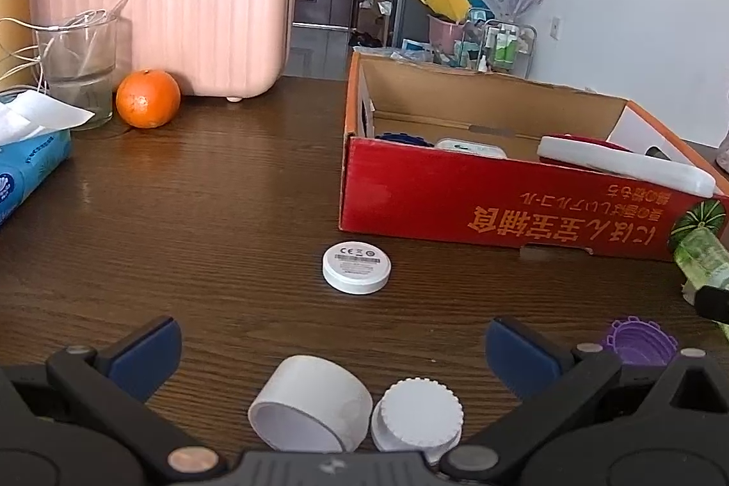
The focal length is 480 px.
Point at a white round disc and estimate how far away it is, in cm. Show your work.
Position in the image: (357, 266)
Edge pixels: (322, 267), (391, 267)
Apparent size = 391 - 322 = 69 px
Actual size ≈ 4.1 cm
Depth = focal length * actual size / apparent size = 480 * 4.1 / 69 = 28.5 cm
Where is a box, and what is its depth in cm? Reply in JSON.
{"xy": [530, 210], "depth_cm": 30.2}
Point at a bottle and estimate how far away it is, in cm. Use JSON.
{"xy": [712, 266], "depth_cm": 22.1}
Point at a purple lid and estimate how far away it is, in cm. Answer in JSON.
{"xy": [642, 340], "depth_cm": 22.3}
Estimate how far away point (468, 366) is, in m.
0.232
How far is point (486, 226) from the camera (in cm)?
31.1
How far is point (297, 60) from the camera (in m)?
3.513
